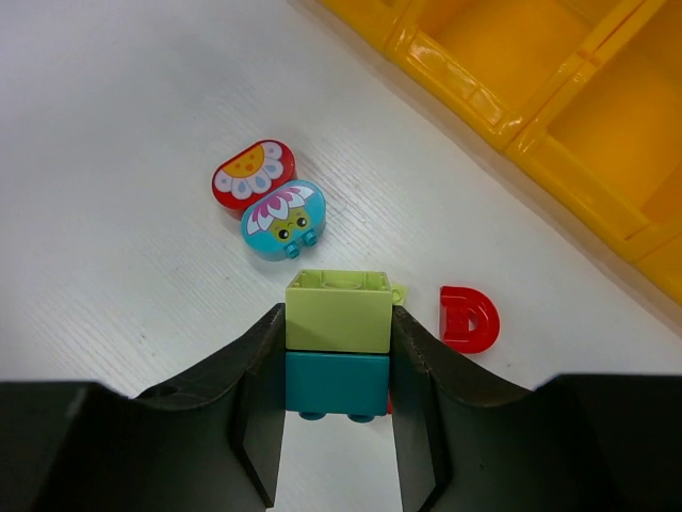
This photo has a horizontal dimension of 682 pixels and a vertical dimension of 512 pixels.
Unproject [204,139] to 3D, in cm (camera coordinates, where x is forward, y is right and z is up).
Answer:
(33.7, -10.7, 9.3)

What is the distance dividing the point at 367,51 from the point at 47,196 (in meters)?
0.284

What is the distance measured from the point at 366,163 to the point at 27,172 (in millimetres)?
269

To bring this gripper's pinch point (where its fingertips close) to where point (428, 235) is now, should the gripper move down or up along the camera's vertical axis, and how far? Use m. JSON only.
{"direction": "up", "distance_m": 0.035}

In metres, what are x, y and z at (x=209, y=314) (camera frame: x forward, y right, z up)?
(0.307, -0.094, -0.044)

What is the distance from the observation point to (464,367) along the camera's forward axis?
0.087 m

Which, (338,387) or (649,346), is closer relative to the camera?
(338,387)

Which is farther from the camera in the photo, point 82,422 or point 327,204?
point 327,204

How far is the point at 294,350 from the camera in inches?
5.04

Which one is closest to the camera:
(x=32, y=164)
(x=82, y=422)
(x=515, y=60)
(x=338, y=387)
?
(x=82, y=422)

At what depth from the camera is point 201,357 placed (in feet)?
0.985

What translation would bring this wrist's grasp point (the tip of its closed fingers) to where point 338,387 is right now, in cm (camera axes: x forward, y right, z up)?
(-2.2, 0.0, -1.9)

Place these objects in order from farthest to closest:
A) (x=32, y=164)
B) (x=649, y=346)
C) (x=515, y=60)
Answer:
1. (x=515, y=60)
2. (x=32, y=164)
3. (x=649, y=346)

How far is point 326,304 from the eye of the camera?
124 mm

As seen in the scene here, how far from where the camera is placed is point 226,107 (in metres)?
0.343

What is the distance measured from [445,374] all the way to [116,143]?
34.1 cm

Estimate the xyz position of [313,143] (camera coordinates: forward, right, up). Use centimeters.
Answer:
(33.7, -1.9, 8.9)

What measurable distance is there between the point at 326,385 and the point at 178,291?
0.710ft

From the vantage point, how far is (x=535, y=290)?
313 millimetres

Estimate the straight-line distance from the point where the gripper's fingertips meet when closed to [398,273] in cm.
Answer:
17.2

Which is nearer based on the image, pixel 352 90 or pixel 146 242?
pixel 146 242

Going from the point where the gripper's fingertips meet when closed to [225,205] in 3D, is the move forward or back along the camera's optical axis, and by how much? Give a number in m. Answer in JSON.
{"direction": "forward", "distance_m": 0.144}

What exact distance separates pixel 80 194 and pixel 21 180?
0.049m

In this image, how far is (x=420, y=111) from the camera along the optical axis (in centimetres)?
34.4

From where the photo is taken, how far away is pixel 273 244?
28.7 cm

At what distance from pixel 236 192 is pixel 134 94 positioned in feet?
0.463

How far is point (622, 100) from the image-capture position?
346mm
